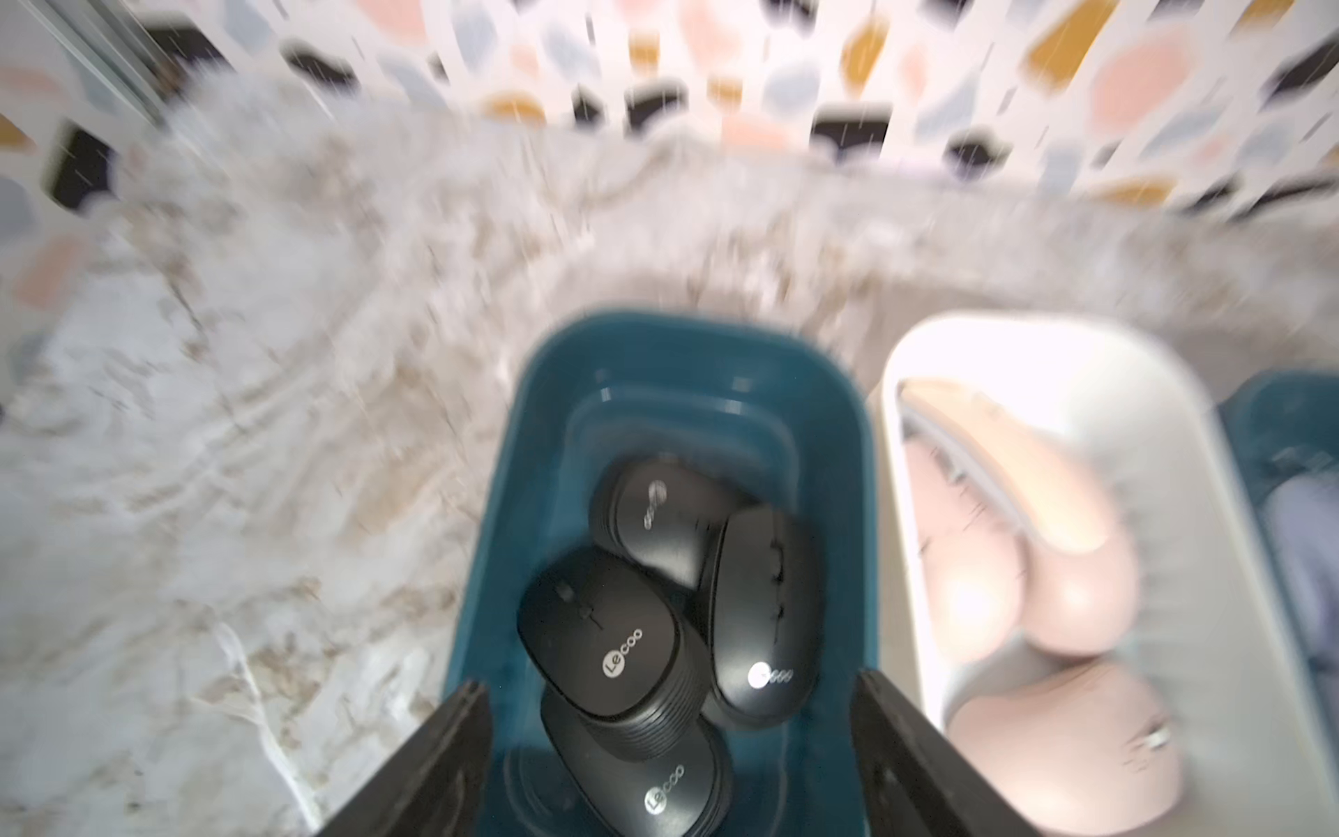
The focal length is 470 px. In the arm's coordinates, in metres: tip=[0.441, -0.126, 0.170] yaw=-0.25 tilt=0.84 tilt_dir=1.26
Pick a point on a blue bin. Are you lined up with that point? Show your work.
Blue bin: pixel (727, 396)
Going straight down, the gripper lands at: (643, 665)
Error right in the picture ≈ 0.048 m
Error up in the picture ≈ 0.130 m
Picture right, in the arm's axes = (cos(yaw), sin(yaw)) = (cos(-0.25), sin(-0.25)) = (0.969, -0.247)
Picture up, in the arm's axes = (-sin(yaw), cos(yaw)) = (0.247, 0.969)
Move = error right × picture right + error up × picture up = 0.048 × (0.969, -0.247) + 0.130 × (0.247, 0.969) = (0.079, 0.114) m
Goal = tip + move = (0.441, -0.126) + (0.079, 0.114) = (0.520, -0.012) m
Length of the move = √(0.079² + 0.114²) = 0.139 m
Lined up (within 0.02 m)? 0.139 ≥ 0.02, so no
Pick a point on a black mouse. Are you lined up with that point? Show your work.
Black mouse: pixel (616, 649)
Going straight down, the gripper lands at: (643, 665)
Error right in the picture ≈ -0.011 m
Error up in the picture ≈ 0.006 m
Picture right, in the arm's axes = (cos(yaw), sin(yaw)) = (cos(-0.25), sin(-0.25)) = (0.969, -0.247)
Picture up, in the arm's axes = (-sin(yaw), cos(yaw)) = (0.247, 0.969)
Move = error right × picture right + error up × picture up = -0.011 × (0.969, -0.247) + 0.006 × (0.247, 0.969) = (-0.009, 0.009) m
Goal = tip + move = (0.441, -0.126) + (-0.009, 0.009) = (0.432, -0.117) m
Length of the move = √((-0.009)² + 0.009²) = 0.013 m
Lined up (within 0.02 m)? 0.013 < 0.02, so yes
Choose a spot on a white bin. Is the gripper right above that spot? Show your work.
White bin: pixel (1085, 379)
Going straight down, the gripper lands at: (643, 665)
Error right in the picture ≈ 0.233 m
Error up in the picture ≈ 0.129 m
Picture right, in the arm's axes = (cos(yaw), sin(yaw)) = (cos(-0.25), sin(-0.25)) = (0.969, -0.247)
Picture up, in the arm's axes = (-sin(yaw), cos(yaw)) = (0.247, 0.969)
Move = error right × picture right + error up × picture up = 0.233 × (0.969, -0.247) + 0.129 × (0.247, 0.969) = (0.258, 0.067) m
Goal = tip + move = (0.441, -0.126) + (0.258, 0.067) = (0.699, -0.059) m
Length of the move = √(0.258² + 0.067²) = 0.267 m
Lined up (within 0.02 m)? 0.267 ≥ 0.02, so no
